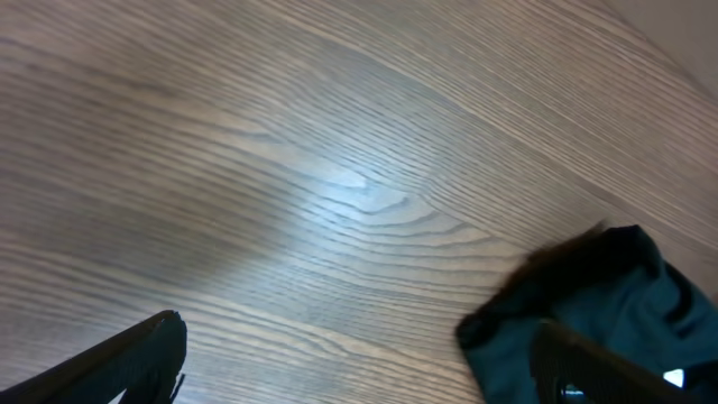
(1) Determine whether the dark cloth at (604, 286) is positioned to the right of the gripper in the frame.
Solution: yes
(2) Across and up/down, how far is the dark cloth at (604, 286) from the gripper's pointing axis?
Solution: right: 0.226 m / down: 0.145 m
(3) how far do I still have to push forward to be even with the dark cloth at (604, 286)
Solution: 0.196 m
